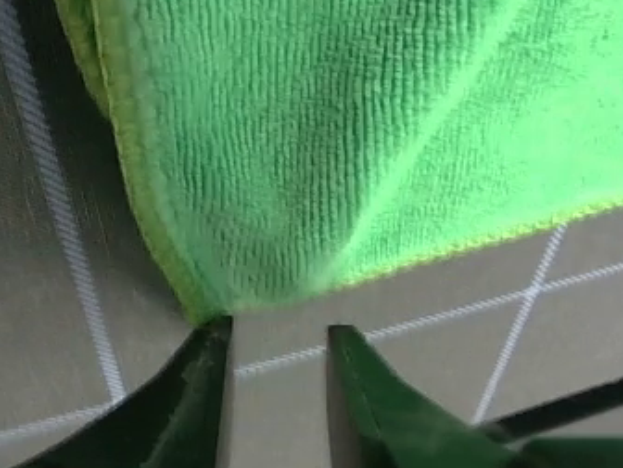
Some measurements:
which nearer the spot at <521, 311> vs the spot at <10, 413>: the spot at <10, 413>
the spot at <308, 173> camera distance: 11.5 cm
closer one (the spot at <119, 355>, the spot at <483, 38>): the spot at <483, 38>
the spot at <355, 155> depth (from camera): 11.4 cm
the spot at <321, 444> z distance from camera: 20.9 cm
